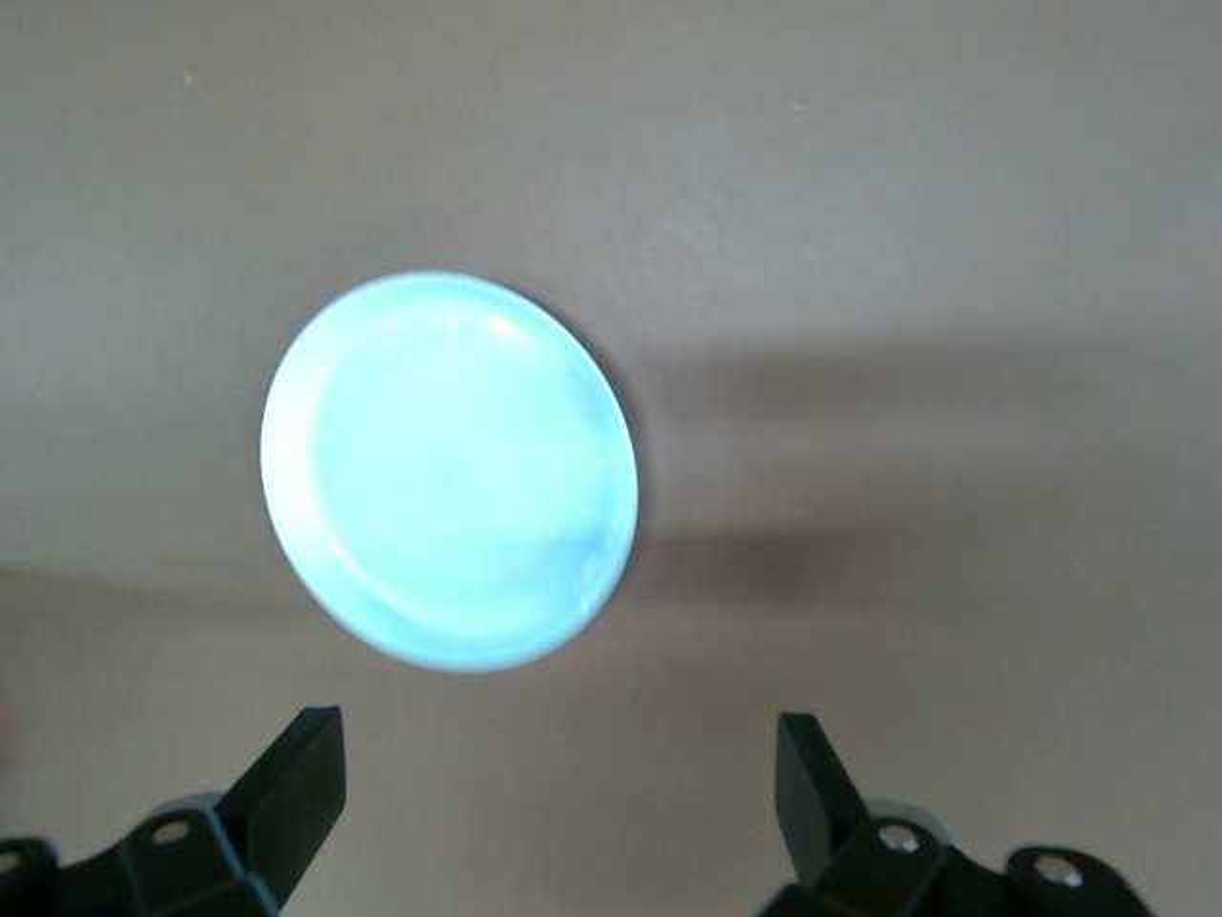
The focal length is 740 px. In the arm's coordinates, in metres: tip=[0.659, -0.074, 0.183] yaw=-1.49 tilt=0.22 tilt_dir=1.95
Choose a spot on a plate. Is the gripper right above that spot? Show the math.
Plate: at (447, 459)
Where the gripper would land: (672, 520)
Offset right in the picture ≈ -0.107 m
Offset up in the picture ≈ 0.027 m
Picture right, in the arm's axes = (cos(yaw), sin(yaw)) = (cos(-1.49), sin(-1.49)) = (0.081, -0.997)
Picture up, in the arm's axes = (-sin(yaw), cos(yaw)) = (0.997, 0.081)
Move = offset right × picture right + offset up × picture up = -0.107 × (0.081, -0.997) + 0.027 × (0.997, 0.081) = (0.018, 0.109) m
Target = tip + move = (0.659, -0.074) + (0.018, 0.109) = (0.677, 0.035) m
Length of the move = √(0.018² + 0.109²) = 0.110 m
Lined up (within 0.02 m)? 0.110 ≥ 0.02, so no
